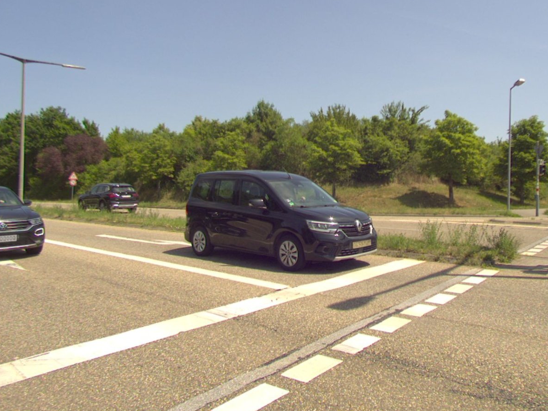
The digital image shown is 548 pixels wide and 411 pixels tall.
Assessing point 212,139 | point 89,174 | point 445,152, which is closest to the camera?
point 445,152

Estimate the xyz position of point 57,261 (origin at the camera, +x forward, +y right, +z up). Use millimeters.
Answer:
(9723, -4272, -1073)

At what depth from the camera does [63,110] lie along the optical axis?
71.6 metres

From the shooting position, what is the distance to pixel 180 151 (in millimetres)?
46410

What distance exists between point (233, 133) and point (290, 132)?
936cm

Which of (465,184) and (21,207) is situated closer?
(21,207)

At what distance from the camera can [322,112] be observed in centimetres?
4182

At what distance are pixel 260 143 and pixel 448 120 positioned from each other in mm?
16631

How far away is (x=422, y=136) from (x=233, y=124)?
1842 cm

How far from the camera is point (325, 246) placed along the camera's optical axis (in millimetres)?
7625

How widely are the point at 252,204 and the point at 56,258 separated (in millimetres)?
4660

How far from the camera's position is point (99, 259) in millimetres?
9930

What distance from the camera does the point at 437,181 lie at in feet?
131

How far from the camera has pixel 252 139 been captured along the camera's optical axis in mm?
45049

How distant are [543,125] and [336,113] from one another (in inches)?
710

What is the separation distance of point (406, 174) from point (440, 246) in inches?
1222

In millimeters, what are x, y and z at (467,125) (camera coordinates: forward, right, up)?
(33970, 14956, 5963)

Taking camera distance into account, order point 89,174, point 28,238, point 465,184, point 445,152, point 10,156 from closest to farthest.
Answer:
point 28,238, point 445,152, point 465,184, point 89,174, point 10,156

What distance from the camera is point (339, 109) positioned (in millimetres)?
42141

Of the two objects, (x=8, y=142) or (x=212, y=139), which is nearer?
(x=212, y=139)

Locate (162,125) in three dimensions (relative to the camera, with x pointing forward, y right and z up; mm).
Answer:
(70881, -16604, 11824)

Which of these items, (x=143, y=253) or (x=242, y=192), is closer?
(x=242, y=192)

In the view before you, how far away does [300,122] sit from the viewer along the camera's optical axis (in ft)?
159
